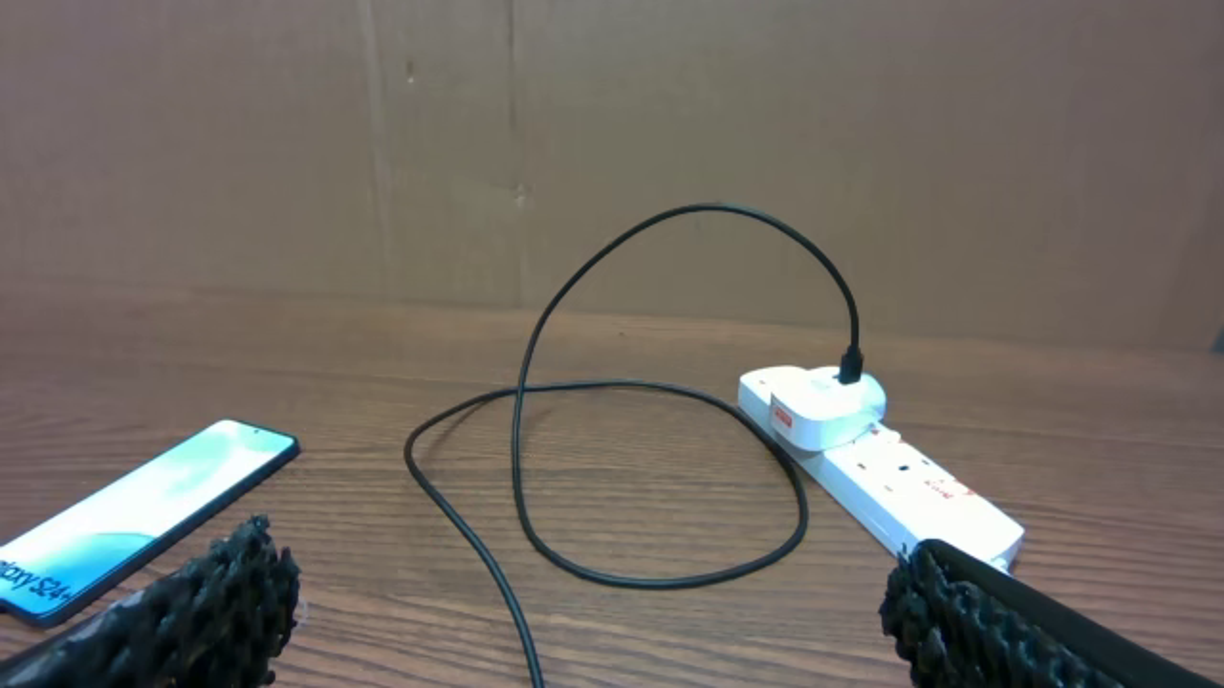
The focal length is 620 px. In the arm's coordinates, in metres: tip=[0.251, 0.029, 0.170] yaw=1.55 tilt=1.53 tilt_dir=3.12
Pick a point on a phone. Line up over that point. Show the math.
Phone: at (65, 562)
Spot straight below the gripper: below the picture
Offset right in the picture ≈ -0.282 m
Offset up in the picture ≈ 0.162 m
Picture right, in the arm's axes = (cos(yaw), sin(yaw)) = (cos(1.55), sin(1.55)) = (0.021, 1.000)
Picture up, in the arm's axes = (-sin(yaw), cos(yaw)) = (-1.000, 0.021)
Move = offset right × picture right + offset up × picture up = -0.282 × (0.021, 1.000) + 0.162 × (-1.000, 0.021) = (-0.168, -0.279) m
New position = tip + move = (0.251, 0.029) + (-0.168, -0.279) = (0.083, -0.250) m
Length of the move = √((-0.168)² + (-0.279)²) = 0.326 m
Already lined up (within 0.02 m)? 0.326 ≥ 0.02, so no
